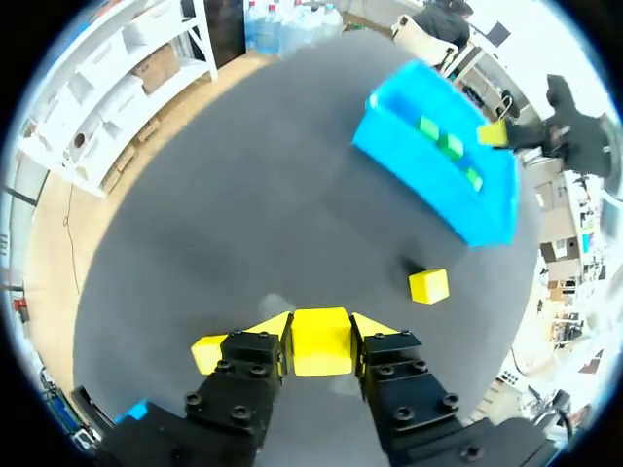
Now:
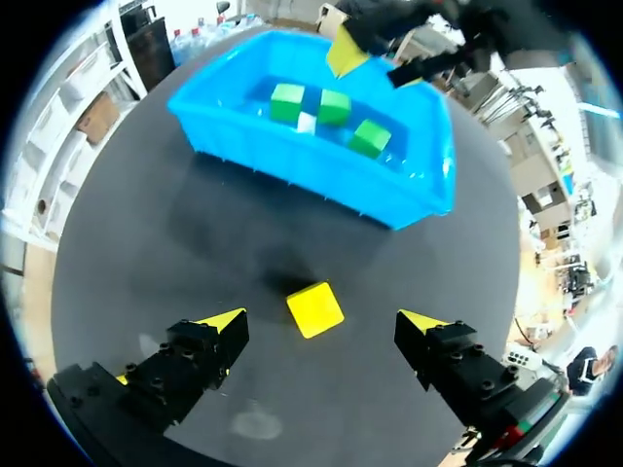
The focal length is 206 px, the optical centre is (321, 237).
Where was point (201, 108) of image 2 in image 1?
[399, 124]
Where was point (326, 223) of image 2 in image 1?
[436, 231]
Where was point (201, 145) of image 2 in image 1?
[362, 142]
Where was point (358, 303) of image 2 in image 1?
hidden
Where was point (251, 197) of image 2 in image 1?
[395, 197]
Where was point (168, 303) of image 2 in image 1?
[314, 265]
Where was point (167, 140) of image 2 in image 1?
[316, 120]
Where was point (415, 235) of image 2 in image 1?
[477, 253]
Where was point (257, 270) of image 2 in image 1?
[394, 253]
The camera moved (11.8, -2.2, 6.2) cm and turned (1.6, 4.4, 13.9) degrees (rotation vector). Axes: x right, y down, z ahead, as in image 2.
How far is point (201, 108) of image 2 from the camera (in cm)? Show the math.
Match in image 1: (399, 124)
Lens distortion: too large to triangulate
Depth by eye ≈ 10.5 cm
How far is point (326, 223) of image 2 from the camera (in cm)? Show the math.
Match in image 1: (436, 231)
Lens distortion: too large to triangulate
Depth by eye ≈ 18.0 cm
